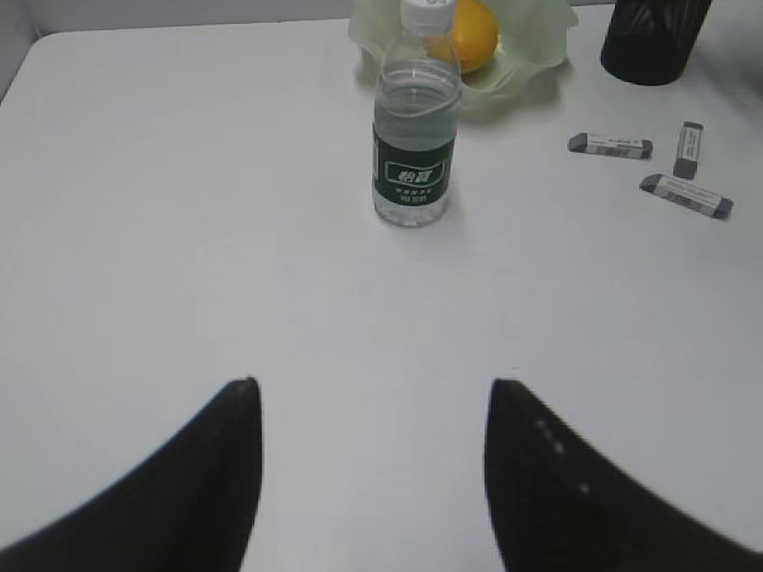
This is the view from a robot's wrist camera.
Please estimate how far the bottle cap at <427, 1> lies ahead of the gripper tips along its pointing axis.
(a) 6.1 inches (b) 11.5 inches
b

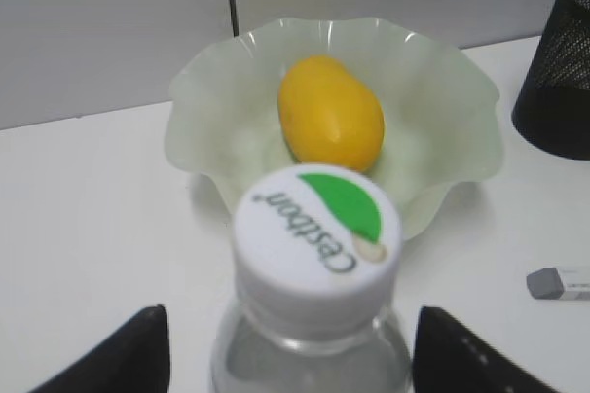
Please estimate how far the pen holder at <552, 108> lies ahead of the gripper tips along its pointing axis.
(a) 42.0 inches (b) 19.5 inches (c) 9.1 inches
c

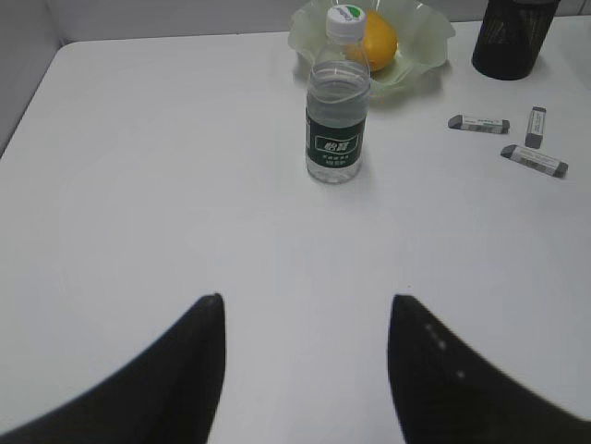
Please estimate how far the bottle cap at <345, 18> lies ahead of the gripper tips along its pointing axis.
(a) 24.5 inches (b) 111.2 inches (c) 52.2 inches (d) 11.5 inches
d

